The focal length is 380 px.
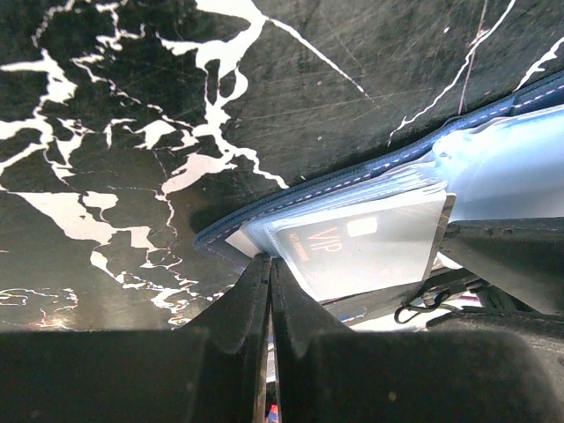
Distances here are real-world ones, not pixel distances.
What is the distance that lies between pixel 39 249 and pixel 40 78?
5.8cm

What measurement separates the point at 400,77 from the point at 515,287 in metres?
0.112

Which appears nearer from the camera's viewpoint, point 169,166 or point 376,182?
point 169,166

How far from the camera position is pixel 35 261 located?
0.103 meters

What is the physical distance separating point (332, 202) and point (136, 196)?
0.056 metres

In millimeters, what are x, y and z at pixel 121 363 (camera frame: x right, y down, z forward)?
(-13, 13, 31)

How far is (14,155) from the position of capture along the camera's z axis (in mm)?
69

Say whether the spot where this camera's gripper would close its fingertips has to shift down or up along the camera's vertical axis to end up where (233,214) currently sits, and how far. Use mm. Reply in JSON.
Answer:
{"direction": "up", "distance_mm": 18}

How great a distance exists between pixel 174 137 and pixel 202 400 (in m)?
0.058

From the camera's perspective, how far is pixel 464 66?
89mm

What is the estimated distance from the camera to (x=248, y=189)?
107mm

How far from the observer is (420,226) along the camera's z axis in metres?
0.136

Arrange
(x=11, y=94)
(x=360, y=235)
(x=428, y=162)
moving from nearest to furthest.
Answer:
(x=11, y=94), (x=428, y=162), (x=360, y=235)

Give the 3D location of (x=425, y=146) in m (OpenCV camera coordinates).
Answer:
(0.041, -0.018, 0.109)

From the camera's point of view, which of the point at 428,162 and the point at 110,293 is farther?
the point at 110,293

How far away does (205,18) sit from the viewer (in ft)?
0.192

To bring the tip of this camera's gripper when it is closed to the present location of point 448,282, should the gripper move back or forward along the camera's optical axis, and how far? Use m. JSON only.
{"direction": "forward", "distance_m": 0.196}

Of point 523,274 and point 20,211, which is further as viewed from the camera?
point 523,274

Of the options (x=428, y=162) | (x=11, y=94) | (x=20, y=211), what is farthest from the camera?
(x=428, y=162)

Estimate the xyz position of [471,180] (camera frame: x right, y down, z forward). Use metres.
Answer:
(0.062, -0.010, 0.126)

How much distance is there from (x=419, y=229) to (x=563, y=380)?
6.2 centimetres

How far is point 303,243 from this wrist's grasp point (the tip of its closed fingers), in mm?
22

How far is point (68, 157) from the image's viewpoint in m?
0.074

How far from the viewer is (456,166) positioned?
0.388 ft

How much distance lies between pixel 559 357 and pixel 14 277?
16.0cm

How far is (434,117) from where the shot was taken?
0.343ft

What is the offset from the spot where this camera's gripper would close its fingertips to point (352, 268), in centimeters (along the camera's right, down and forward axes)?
(3.5, 0.4, 0.9)
